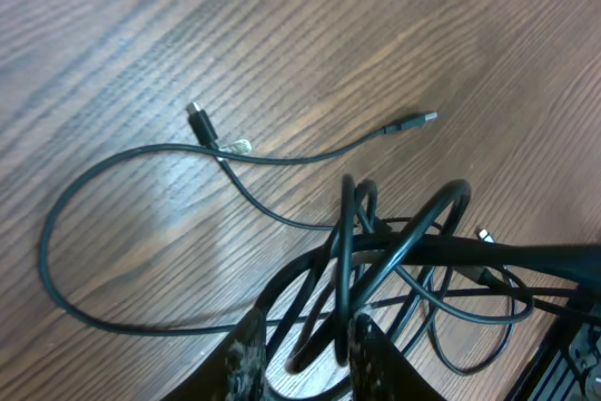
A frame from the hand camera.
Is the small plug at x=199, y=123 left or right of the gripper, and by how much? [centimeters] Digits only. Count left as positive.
7.5

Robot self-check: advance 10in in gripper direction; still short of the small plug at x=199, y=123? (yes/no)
no

